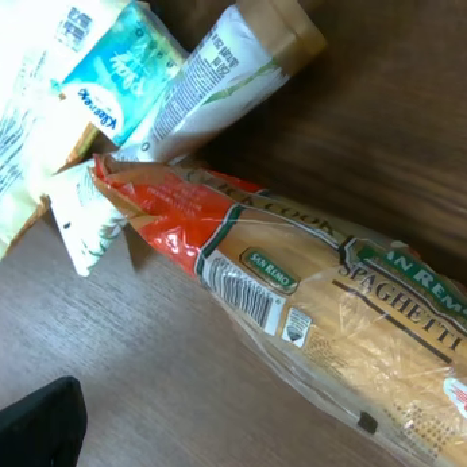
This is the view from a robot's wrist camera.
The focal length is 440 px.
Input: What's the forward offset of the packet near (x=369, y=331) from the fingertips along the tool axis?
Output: Approx. 0.069m.
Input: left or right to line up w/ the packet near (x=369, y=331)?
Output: Hmm, right.
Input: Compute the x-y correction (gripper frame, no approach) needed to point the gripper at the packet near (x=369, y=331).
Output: It's 0.034m right and 0.031m down.
